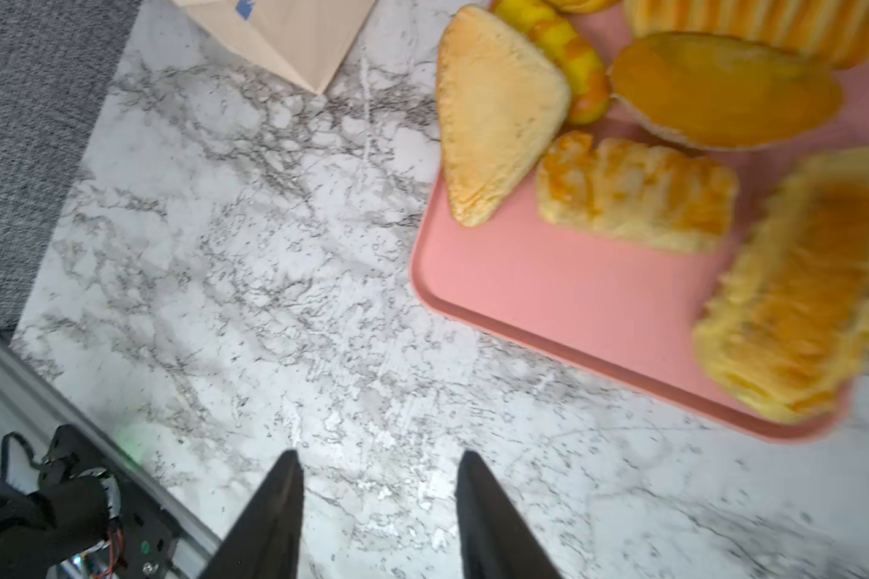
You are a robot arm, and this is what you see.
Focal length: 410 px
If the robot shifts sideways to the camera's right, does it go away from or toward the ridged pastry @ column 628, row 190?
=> toward
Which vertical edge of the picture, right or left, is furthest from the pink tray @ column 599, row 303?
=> left
